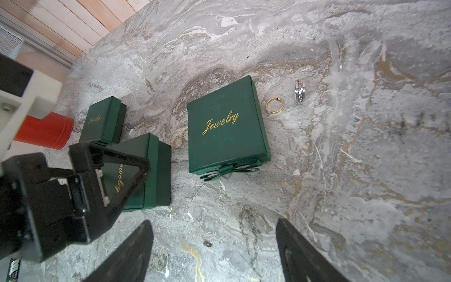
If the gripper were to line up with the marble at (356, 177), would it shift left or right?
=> Right
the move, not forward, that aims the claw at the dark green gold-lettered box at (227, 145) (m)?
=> Right: 0.010 metres, then up: 0.011 metres
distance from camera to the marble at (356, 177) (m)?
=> Around 0.134 metres
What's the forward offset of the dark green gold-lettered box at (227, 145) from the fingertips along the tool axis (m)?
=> Around 0.079 metres
